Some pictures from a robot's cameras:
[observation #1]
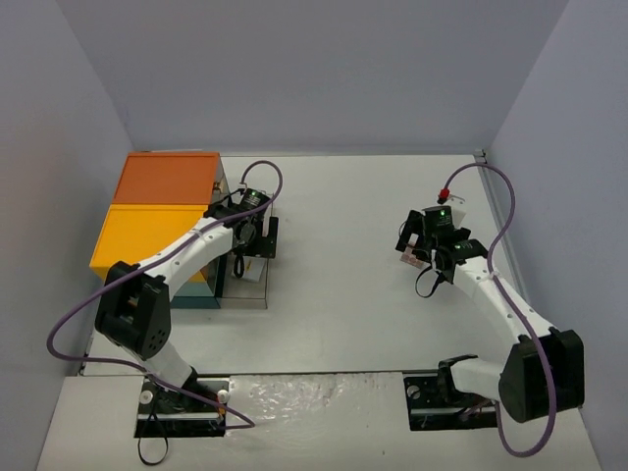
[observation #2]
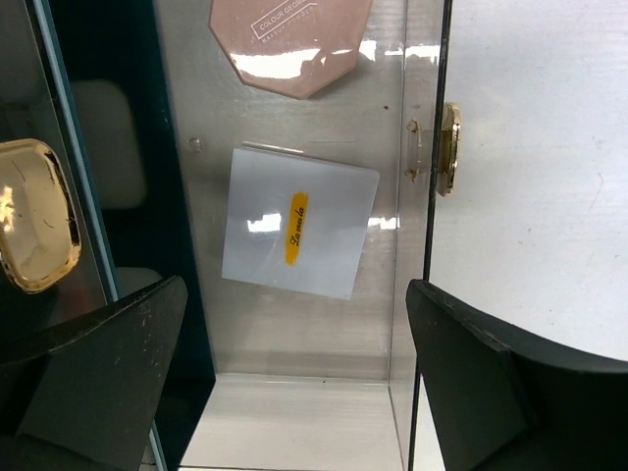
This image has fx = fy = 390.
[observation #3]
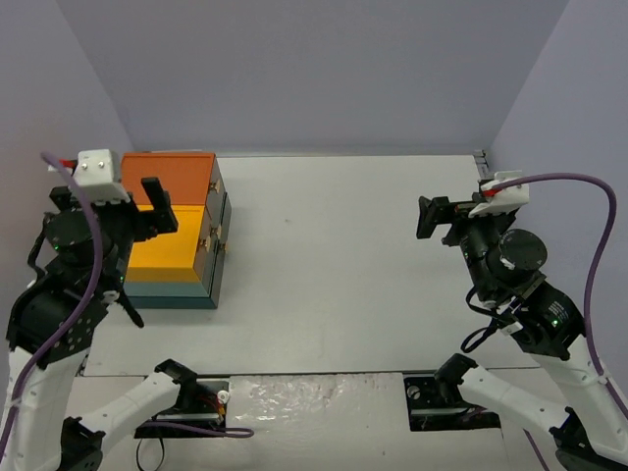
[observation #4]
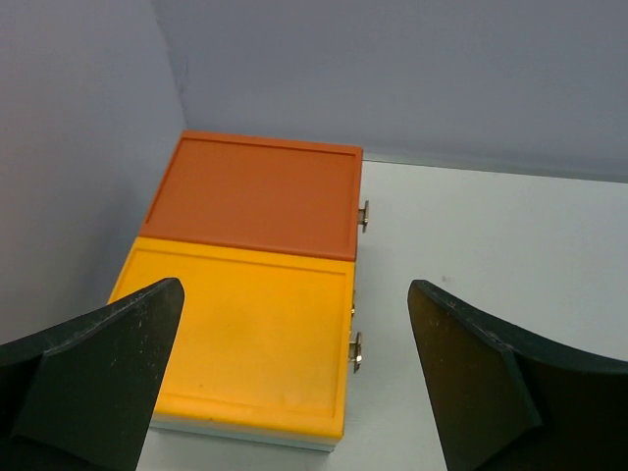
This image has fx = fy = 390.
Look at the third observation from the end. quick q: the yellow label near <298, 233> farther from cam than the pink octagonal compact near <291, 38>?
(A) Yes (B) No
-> (A) Yes
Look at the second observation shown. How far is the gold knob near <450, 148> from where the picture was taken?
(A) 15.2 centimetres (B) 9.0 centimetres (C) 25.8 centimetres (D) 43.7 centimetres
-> (A) 15.2 centimetres
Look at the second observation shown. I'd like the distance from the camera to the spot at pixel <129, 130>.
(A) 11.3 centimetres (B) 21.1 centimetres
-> (B) 21.1 centimetres
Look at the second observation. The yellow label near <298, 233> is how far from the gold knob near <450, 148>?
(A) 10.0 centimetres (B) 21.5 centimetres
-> (A) 10.0 centimetres
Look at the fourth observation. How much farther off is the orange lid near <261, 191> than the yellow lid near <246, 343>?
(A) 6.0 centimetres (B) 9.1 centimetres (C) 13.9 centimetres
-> (B) 9.1 centimetres
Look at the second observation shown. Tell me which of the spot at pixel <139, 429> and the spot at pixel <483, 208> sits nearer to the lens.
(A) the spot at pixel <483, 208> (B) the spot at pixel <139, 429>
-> (B) the spot at pixel <139, 429>
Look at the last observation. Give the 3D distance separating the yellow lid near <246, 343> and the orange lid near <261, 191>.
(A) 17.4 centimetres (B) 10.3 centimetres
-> (A) 17.4 centimetres
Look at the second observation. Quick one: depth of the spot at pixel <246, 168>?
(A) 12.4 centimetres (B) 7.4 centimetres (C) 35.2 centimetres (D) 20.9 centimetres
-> (D) 20.9 centimetres
